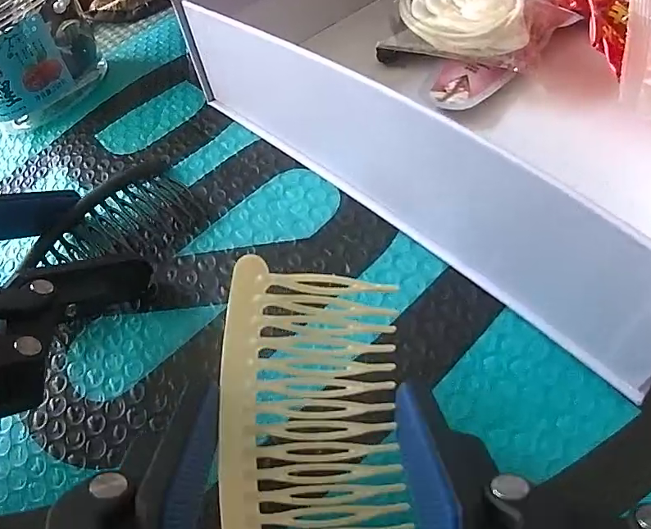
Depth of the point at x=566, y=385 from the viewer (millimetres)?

About 143 millimeters.

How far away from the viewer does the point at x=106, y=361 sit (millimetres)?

About 164 millimeters.

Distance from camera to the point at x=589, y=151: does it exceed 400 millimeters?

No.

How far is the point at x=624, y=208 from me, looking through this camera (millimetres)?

About 174 millimeters.

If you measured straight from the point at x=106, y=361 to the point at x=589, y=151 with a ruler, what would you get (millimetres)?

About 209 millimeters.

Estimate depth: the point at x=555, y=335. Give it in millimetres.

About 150 millimeters.

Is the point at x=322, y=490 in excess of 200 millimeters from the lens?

No.

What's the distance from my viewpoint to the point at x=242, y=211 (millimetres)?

About 195 millimeters.

